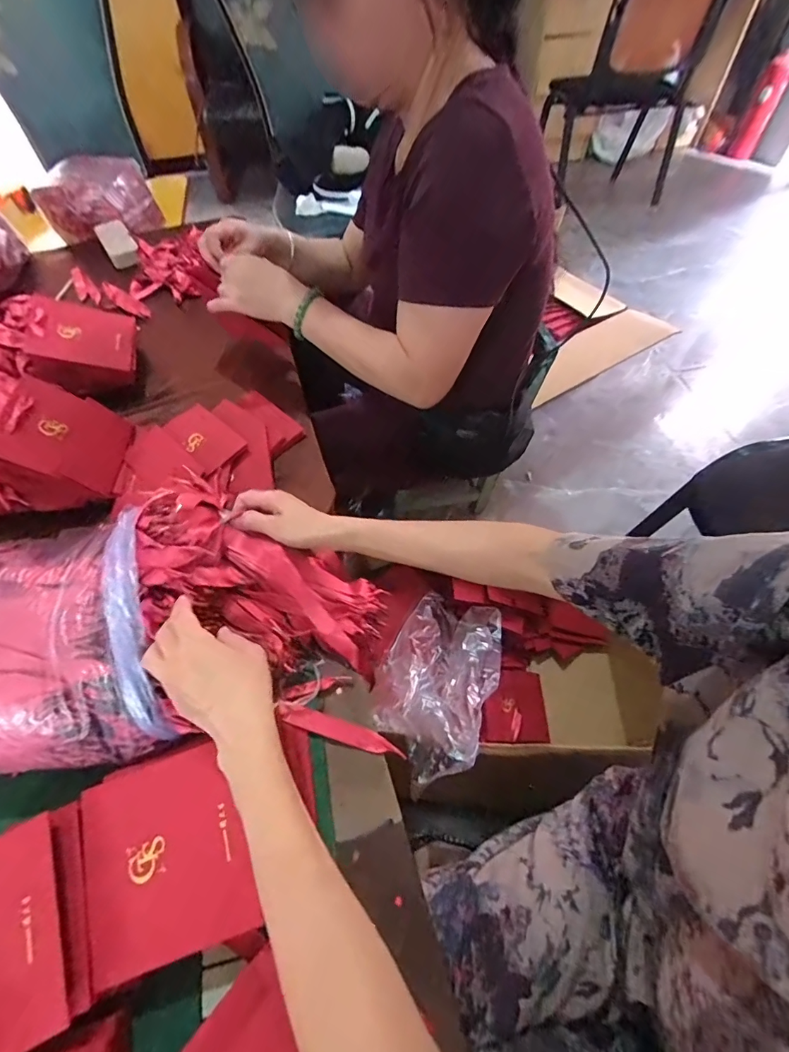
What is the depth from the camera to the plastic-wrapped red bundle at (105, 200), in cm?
103.7
